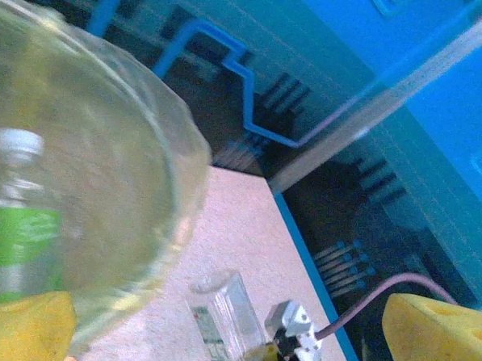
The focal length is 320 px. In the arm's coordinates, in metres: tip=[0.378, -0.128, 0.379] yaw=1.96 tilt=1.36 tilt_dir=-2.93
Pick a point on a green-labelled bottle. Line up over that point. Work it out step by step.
Green-labelled bottle: at (10, 235)
Spot straight below the gripper: below the image
Error right in the image ≈ -0.065 m
Error up in the image ≈ 0.092 m
Image right, in the arm's axes = (cos(yaw), sin(yaw)) = (cos(1.96), sin(1.96)) = (-0.379, 0.925)
Image up, in the arm's axes = (-sin(yaw), cos(yaw)) = (-0.925, -0.379)
Move = error right * image right + error up * image up = -0.065 * (-0.379, 0.925) + 0.092 * (-0.925, -0.379) = (-0.060, -0.095) m
New position = tip + move = (0.378, -0.128) + (-0.060, -0.095) = (0.318, -0.223) m
Length of the move = sqrt((-0.060)^2 + (-0.095)^2) = 0.112 m
Already lined up (within 0.02 m)? 0.112 >= 0.02, so no
